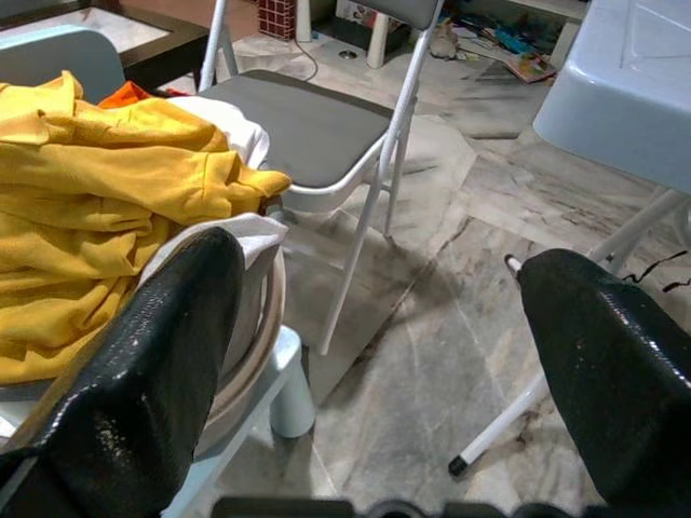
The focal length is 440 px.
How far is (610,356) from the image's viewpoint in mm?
71

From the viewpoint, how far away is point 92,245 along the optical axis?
27.7 centimetres

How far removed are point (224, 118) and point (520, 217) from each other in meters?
1.106

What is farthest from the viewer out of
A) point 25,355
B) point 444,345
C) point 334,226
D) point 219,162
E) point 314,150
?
point 334,226

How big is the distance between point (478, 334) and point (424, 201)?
0.477 meters

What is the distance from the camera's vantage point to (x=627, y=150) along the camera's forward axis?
0.812 feet

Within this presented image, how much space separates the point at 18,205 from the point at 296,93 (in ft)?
2.368

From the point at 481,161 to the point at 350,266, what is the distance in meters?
0.880

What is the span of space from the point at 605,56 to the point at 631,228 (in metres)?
0.445

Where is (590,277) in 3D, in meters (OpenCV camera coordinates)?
(0.045, 0.004, 0.081)

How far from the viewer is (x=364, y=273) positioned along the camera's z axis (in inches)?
44.59

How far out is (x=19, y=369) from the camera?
0.238 metres

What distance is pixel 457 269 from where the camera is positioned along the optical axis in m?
1.175

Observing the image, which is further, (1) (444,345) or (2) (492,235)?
(2) (492,235)

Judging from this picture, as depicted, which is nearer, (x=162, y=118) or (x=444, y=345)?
(x=162, y=118)

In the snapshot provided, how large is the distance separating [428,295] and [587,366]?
3.422ft

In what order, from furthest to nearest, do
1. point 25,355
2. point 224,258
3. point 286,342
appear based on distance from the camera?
1. point 286,342
2. point 25,355
3. point 224,258

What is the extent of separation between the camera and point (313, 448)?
32.68 inches

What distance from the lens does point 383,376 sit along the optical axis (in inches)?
37.07

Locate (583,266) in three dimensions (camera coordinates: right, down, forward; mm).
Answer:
(47, 2, 87)

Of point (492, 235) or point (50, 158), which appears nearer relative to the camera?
point (50, 158)

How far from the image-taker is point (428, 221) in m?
1.292

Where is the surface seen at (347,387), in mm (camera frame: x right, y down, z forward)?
(1, 275, 915)
